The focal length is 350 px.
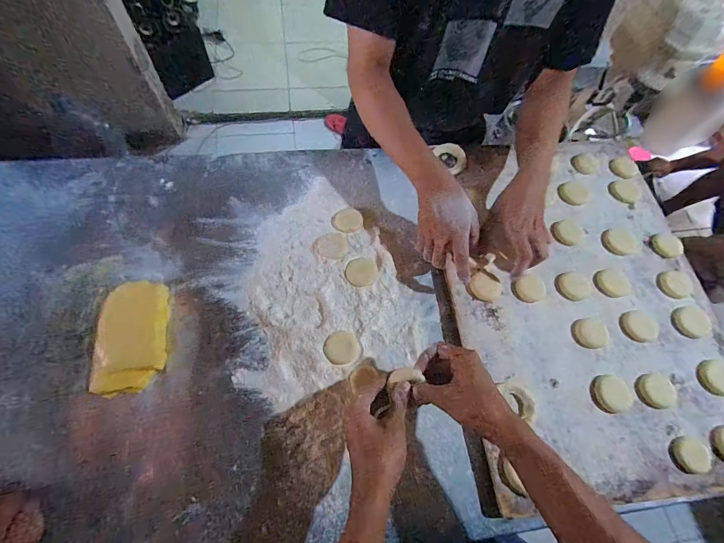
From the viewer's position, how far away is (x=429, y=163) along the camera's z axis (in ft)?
1.81

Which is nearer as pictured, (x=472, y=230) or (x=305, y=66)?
(x=472, y=230)

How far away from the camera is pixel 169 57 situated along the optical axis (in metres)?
1.82

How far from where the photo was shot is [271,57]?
211.8cm

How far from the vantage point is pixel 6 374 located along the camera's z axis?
462 millimetres

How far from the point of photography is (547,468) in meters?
0.35

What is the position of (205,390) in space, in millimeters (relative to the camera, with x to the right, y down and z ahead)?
(-215, 163, 483)

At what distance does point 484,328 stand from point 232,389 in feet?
1.21

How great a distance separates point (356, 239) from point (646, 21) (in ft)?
5.60

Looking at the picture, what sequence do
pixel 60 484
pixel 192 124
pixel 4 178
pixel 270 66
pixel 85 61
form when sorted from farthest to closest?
pixel 270 66 > pixel 192 124 > pixel 85 61 > pixel 4 178 > pixel 60 484

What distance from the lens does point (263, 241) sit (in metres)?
0.58

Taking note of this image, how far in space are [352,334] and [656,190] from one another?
6.027 feet

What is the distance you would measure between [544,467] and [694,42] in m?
1.69

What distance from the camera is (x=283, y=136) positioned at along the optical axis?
1.90 m

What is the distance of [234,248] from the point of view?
576 millimetres

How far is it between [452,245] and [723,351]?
0.44m

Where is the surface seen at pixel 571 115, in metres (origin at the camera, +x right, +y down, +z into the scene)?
(1.062, -0.793, 1.787)

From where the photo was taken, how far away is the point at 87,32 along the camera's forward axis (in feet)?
4.62

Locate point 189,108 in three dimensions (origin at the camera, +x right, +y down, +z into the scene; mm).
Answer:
(-924, -871, 1885)

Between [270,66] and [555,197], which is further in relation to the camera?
[270,66]

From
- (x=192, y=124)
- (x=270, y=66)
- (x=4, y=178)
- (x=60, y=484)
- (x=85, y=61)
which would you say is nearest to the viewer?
(x=60, y=484)

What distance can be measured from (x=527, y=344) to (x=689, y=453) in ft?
0.78
